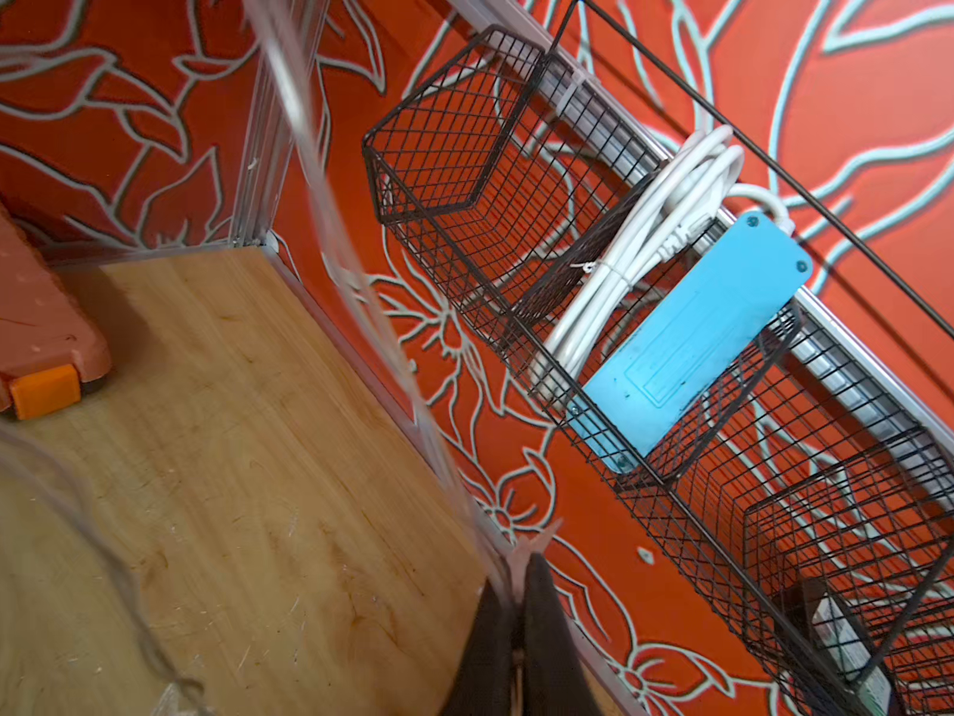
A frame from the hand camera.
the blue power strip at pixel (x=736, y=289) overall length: 14cm
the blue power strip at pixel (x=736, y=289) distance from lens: 23cm
